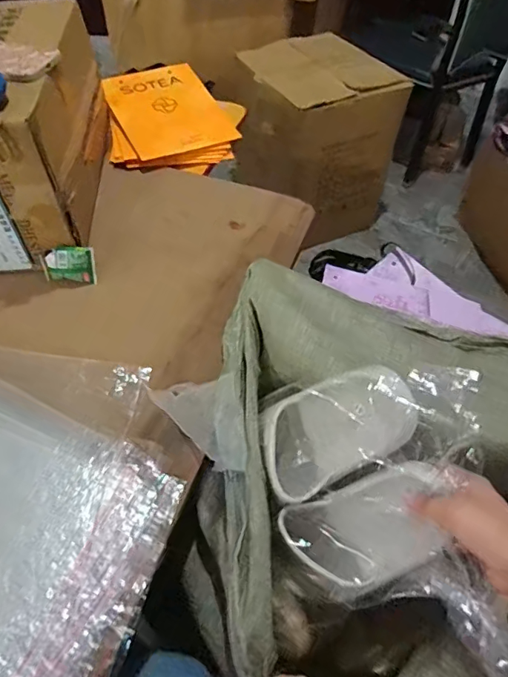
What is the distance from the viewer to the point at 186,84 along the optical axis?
37.63 inches

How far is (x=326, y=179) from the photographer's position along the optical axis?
4.759ft

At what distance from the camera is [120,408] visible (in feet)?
1.870

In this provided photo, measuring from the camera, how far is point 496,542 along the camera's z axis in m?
0.387

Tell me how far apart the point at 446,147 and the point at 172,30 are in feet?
3.443

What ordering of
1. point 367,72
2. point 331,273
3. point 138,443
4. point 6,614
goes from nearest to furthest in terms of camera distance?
point 6,614 < point 138,443 < point 331,273 < point 367,72

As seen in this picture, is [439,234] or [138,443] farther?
[439,234]

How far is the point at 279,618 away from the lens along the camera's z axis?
0.542 metres

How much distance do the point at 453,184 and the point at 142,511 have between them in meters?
1.727

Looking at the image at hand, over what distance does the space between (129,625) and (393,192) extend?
174.6 cm

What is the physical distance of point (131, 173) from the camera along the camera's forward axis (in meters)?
0.841

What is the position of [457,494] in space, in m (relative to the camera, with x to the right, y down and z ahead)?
(0.171, 0.131, 0.415)

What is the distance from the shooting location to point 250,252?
724mm

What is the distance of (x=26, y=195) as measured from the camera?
588mm

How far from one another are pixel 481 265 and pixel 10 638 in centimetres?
149.7

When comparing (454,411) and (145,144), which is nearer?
(454,411)

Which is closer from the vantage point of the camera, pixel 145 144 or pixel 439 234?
pixel 145 144

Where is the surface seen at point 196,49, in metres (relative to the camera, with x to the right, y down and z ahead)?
(-0.208, -1.037, 1.648)

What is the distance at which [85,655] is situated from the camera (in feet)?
1.415

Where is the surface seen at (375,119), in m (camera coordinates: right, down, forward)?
(0.349, -0.633, 1.355)

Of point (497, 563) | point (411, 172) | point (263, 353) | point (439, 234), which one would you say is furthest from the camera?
point (411, 172)

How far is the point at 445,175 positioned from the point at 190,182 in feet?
4.227

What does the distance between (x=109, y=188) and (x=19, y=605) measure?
63.9 centimetres
